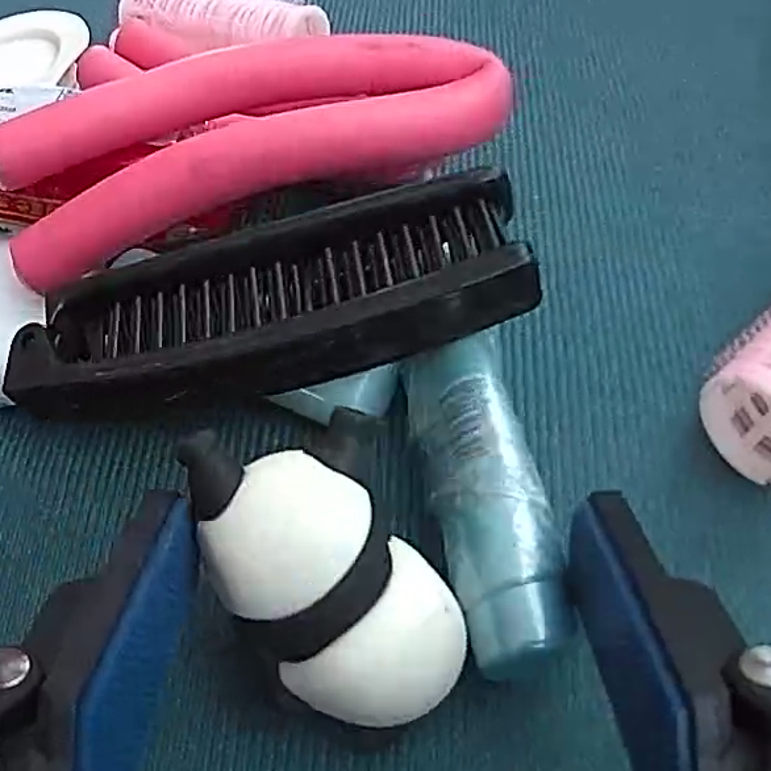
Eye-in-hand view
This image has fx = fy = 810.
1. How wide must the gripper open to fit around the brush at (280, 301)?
3.3 centimetres
